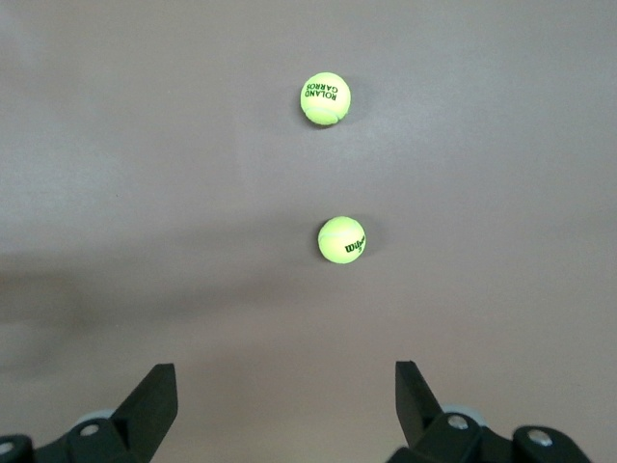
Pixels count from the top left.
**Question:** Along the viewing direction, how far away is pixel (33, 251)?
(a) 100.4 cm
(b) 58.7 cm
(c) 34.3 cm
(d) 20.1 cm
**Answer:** (b) 58.7 cm

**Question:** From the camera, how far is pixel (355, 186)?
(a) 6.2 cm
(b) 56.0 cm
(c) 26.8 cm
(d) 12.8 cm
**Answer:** (b) 56.0 cm

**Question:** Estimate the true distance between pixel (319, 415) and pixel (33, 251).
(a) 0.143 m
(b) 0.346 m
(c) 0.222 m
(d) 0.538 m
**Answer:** (d) 0.538 m

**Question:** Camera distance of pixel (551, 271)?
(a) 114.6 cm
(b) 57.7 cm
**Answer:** (b) 57.7 cm

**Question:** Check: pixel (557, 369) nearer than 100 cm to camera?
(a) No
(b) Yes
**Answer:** (b) Yes

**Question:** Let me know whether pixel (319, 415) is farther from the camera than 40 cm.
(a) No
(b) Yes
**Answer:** (b) Yes

